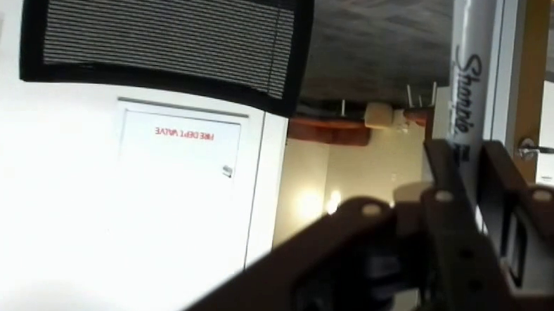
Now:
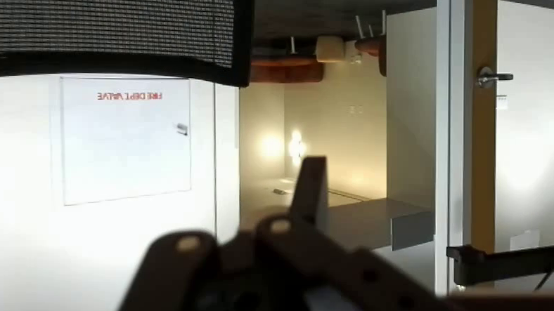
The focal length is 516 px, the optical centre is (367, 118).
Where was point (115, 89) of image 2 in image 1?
[172, 125]
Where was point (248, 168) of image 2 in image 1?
[283, 222]
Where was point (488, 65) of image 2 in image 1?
[530, 137]
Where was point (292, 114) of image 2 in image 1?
[334, 175]
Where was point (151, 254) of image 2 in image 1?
on the gripper
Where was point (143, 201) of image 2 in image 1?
[180, 237]
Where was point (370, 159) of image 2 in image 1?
hidden
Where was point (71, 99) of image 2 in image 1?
[131, 130]
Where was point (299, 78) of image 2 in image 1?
[345, 141]
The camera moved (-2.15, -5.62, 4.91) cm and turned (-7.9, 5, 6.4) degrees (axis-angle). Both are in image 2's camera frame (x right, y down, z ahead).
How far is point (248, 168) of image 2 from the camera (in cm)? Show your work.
In image 1: (283, 222)
Lens distortion: small
With the camera's turn undone = (283, 222) rotated by (7.9, -5, -6.4) degrees = (246, 162)
Shift in y = 162 − 168 = -6 px, too small to triangulate
Depth ≈ 594.6 cm
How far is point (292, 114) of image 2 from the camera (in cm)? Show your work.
In image 1: (334, 175)
Lens distortion: small
With the camera's turn undone = (334, 175) rotated by (7.9, -5, -6.4) degrees = (291, 110)
Shift in y = 110 − 114 = -4 px, too small to triangulate
Depth ≈ 664.7 cm
